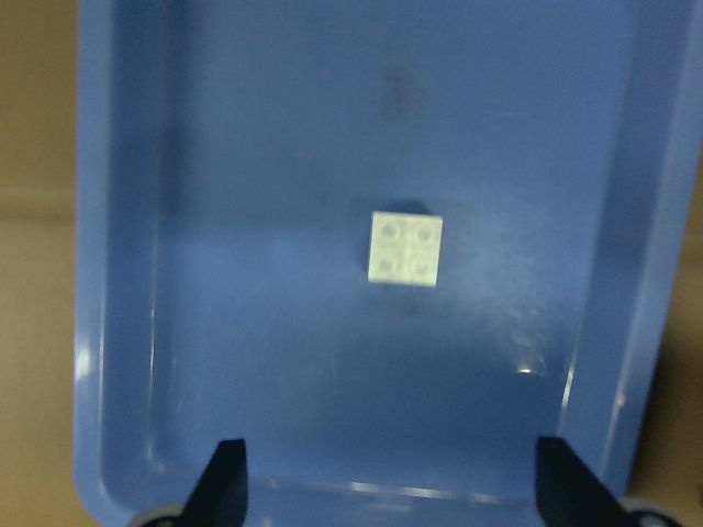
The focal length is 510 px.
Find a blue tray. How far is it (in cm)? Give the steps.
Location: (249, 129)
Edge pixels: (78, 263), (676, 263)
Apparent span = 676 − 78 = 598 px
Actual span ≈ 25.9 cm
Depth = focal length × actual span ÷ apparent span = 510 × 25.9 ÷ 598 = 22.1 cm
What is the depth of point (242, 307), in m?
0.245
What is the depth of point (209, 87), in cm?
22.5
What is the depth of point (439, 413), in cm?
25.5
